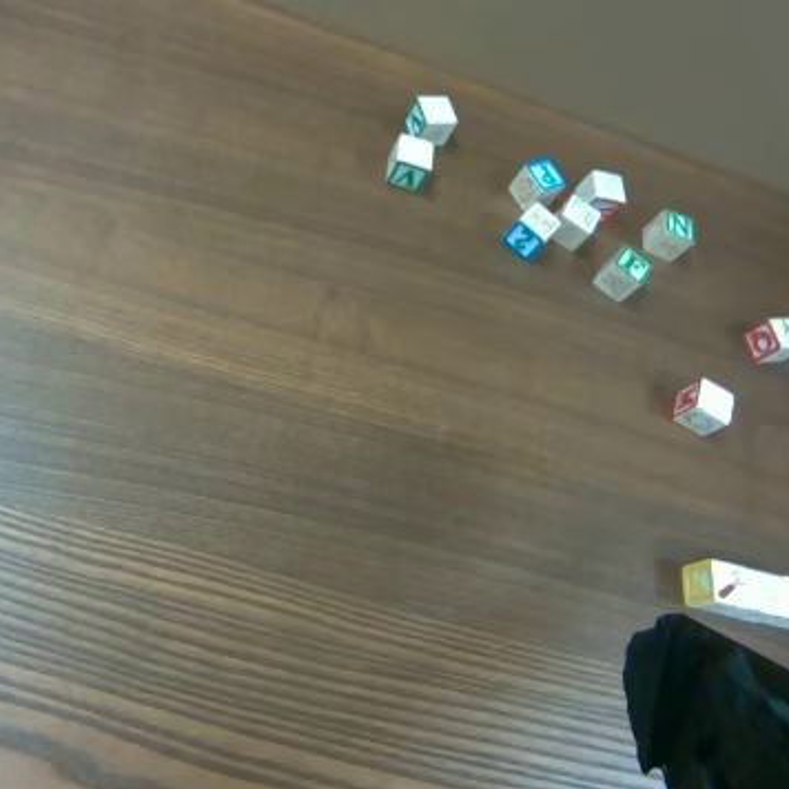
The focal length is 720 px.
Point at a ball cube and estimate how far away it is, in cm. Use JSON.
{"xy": [537, 185], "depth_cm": 61.6}
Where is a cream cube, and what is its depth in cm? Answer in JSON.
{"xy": [734, 590], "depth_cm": 49.4}
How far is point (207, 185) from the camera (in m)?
0.561
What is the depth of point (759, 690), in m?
0.073
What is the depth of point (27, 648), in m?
0.398
